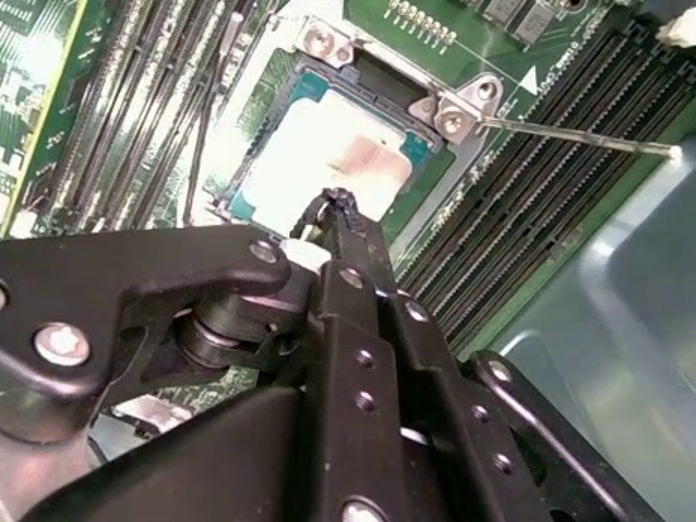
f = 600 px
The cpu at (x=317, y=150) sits 18.4 cm from the camera.
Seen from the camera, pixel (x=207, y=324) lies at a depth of 11.1 cm.
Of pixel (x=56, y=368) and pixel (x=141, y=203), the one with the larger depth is pixel (x=141, y=203).
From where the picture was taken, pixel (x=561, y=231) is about 20.9 cm away.
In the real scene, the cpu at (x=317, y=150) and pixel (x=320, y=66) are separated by 2.5 cm, point to point.
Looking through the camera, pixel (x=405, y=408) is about 10.9 cm away.
